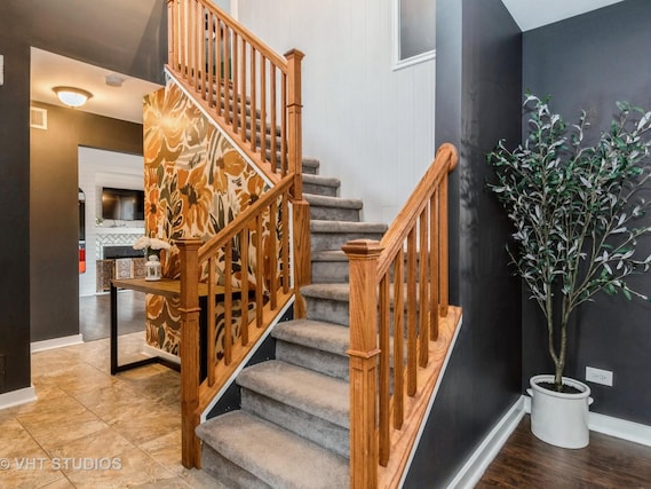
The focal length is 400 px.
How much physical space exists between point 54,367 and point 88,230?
16.9 feet

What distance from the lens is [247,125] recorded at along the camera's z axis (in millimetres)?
3650

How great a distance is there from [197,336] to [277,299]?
607 mm

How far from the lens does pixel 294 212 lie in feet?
8.91

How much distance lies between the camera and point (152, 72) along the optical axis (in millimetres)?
3855

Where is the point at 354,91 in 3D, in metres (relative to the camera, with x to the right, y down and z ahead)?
(0.26, -1.38, 3.64)

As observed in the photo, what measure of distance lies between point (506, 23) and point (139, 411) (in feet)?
11.7

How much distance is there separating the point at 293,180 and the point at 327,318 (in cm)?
96

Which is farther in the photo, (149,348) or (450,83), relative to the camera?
(149,348)

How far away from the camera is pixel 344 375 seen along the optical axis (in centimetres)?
212

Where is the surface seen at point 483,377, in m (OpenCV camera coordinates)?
(0.91, 0.76, 2.32)

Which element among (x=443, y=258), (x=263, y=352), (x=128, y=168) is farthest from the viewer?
(x=128, y=168)

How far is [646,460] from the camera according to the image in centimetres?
231

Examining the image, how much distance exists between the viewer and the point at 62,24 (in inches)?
130

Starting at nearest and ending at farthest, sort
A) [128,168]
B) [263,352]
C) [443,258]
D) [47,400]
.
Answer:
[443,258] → [263,352] → [47,400] → [128,168]

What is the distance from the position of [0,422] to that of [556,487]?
3381mm

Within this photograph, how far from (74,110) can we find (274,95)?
2930 mm

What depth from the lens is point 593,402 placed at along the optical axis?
273cm

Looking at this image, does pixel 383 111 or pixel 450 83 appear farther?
pixel 383 111

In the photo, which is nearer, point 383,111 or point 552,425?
point 552,425

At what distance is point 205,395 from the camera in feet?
7.28

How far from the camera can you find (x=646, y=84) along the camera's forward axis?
2515mm

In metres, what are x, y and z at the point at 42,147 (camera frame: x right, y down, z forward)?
(-3.06, -1.05, 4.37)
